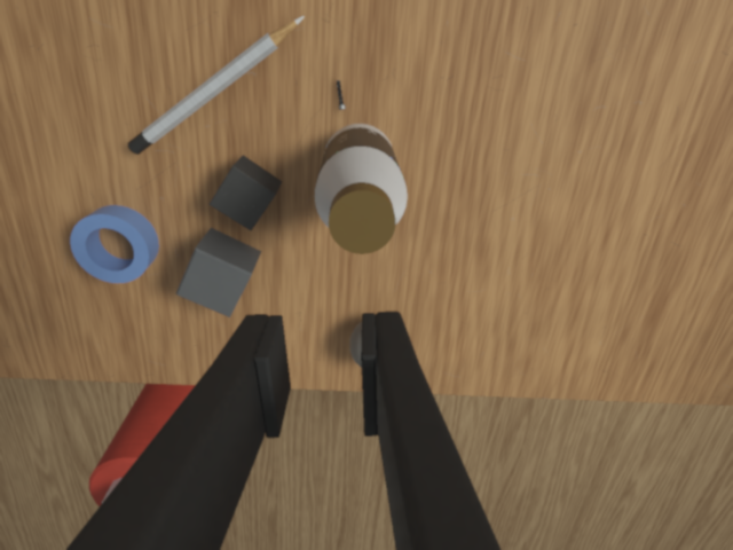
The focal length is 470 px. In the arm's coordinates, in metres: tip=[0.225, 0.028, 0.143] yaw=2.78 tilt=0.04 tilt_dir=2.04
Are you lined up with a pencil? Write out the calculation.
Pencil: pixel (211, 87)
Spot straight below the gripper: (341, 166)
Error right in the image ≈ -0.079 m
Error up in the image ≈ 0.031 m
Image right, in the arm's axes = (cos(yaw), sin(yaw)) = (cos(2.78), sin(2.78)) = (-0.935, 0.354)
Image up, in the arm's axes = (-sin(yaw), cos(yaw)) = (-0.354, -0.935)
Move = error right * image right + error up * image up = -0.079 * (-0.935, 0.354) + 0.031 * (-0.354, -0.935) = (0.063, -0.057) m
Target = tip + move = (0.225, 0.028) + (0.063, -0.057) = (0.288, -0.029) m
Distance to move = sqrt(0.063^2 + (-0.057)^2) = 0.085 m
Lined up (within 0.02 m)? 0.085 >= 0.02, so no
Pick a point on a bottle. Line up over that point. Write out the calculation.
Bottle: pixel (360, 189)
Spot straight below the gripper: (341, 166)
Error right in the image ≈ 0.009 m
Error up in the image ≈ -0.004 m
Image right, in the arm's axes = (cos(yaw), sin(yaw)) = (cos(2.78), sin(2.78)) = (-0.935, 0.354)
Image up, in the arm's axes = (-sin(yaw), cos(yaw)) = (-0.354, -0.935)
Move = error right * image right + error up * image up = 0.009 * (-0.935, 0.354) + (-0.004) * (-0.354, -0.935) = (-0.007, 0.007) m
Target = tip + move = (0.225, 0.028) + (-0.007, 0.007) = (0.218, 0.035) m
Distance to move = sqrt((-0.007)^2 + 0.007^2) = 0.010 m
Lined up before moving (within 0.02 m)? 0.010 < 0.02, so yes
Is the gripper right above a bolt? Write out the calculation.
Bolt: pixel (340, 95)
Spot straight below the gripper: (341, 166)
Error right in the image ≈ -0.001 m
Error up in the image ≈ 0.023 m
Image right, in the arm's axes = (cos(yaw), sin(yaw)) = (cos(2.78), sin(2.78)) = (-0.935, 0.354)
Image up, in the arm's axes = (-sin(yaw), cos(yaw)) = (-0.354, -0.935)
Move = error right * image right + error up * image up = -0.001 * (-0.935, 0.354) + 0.023 * (-0.354, -0.935) = (-0.007, -0.022) m
Target = tip + move = (0.225, 0.028) + (-0.007, -0.022) = (0.218, 0.006) m
Distance to move = sqrt((-0.007)^2 + (-0.022)^2) = 0.023 m
Lined up (within 0.02 m)? 0.023 >= 0.02, so no
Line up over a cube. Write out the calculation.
Cube: pixel (245, 193)
Spot straight below the gripper: (341, 166)
Error right in the image ≈ -0.063 m
Error up in the image ≈ -0.029 m
Image right, in the arm's axes = (cos(yaw), sin(yaw)) = (cos(2.78), sin(2.78)) = (-0.935, 0.354)
Image up, in the arm's axes = (-sin(yaw), cos(yaw)) = (-0.354, -0.935)
Move = error right * image right + error up * image up = -0.063 * (-0.935, 0.354) + (-0.029) * (-0.354, -0.935) = (0.069, 0.005) m
Target = tip + move = (0.225, 0.028) + (0.069, 0.005) = (0.294, 0.033) m
Distance to move = sqrt(0.069^2 + 0.005^2) = 0.069 m
Lined up before moving (within 0.02 m)? 0.069 >= 0.02, so no
